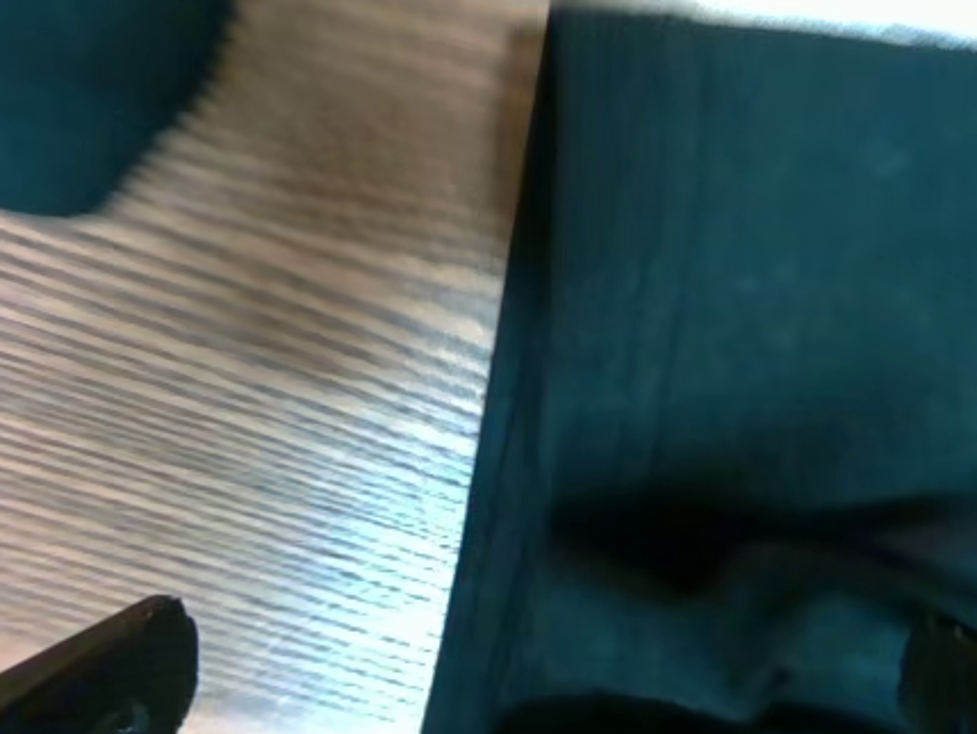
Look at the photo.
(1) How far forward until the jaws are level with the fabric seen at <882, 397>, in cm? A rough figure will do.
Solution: 4 centimeters
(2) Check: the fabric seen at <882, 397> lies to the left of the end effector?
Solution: no
